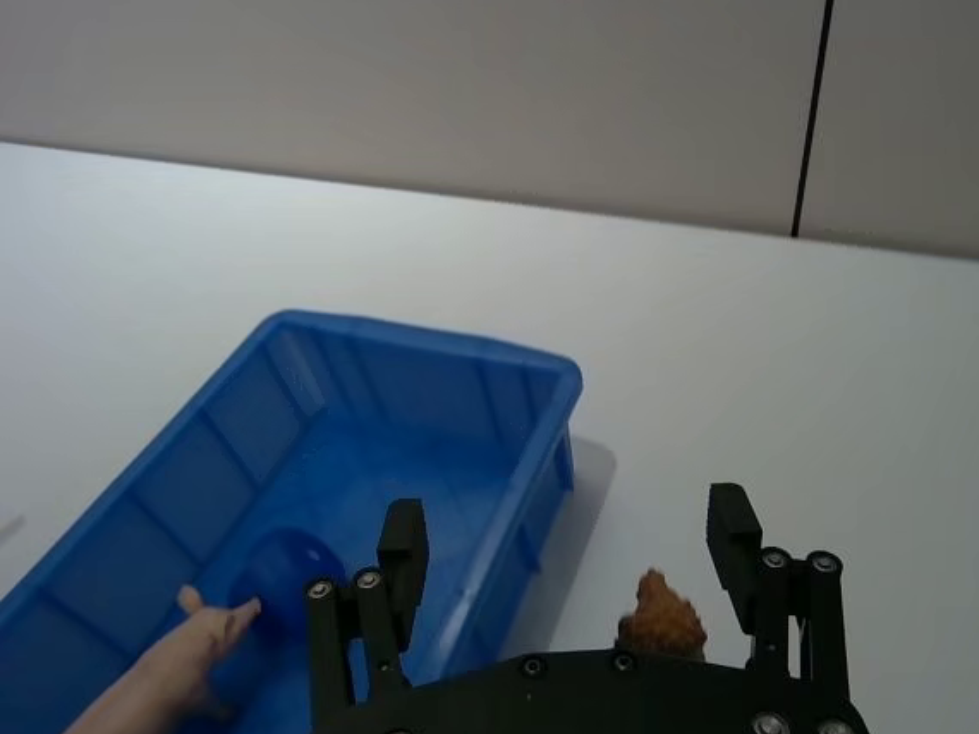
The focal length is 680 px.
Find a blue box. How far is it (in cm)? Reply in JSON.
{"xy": [337, 416], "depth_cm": 39.3}
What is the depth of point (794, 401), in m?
0.368
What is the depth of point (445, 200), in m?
0.555
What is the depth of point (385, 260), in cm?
51.0
